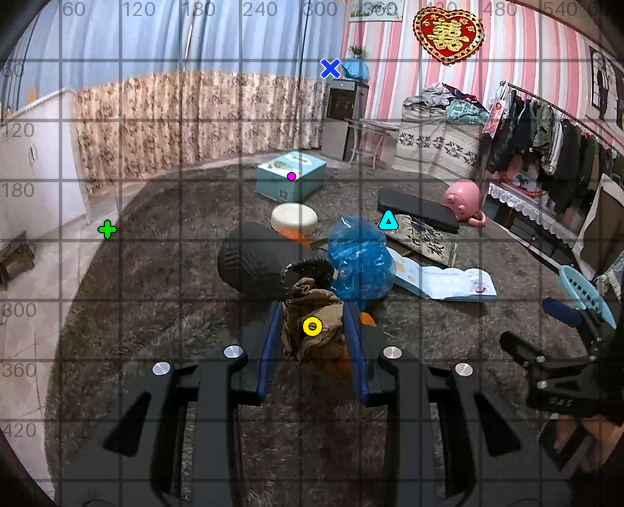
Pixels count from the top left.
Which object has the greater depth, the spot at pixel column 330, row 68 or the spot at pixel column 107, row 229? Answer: the spot at pixel column 330, row 68
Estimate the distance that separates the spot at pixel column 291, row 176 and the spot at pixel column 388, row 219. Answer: 15.4 cm
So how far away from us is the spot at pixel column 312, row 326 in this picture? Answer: 11.6 cm
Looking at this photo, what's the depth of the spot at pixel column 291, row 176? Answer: 34.0 cm
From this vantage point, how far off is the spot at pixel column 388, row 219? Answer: 33.5 cm
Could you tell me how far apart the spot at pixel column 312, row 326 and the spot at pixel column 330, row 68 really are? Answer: 326.8 cm
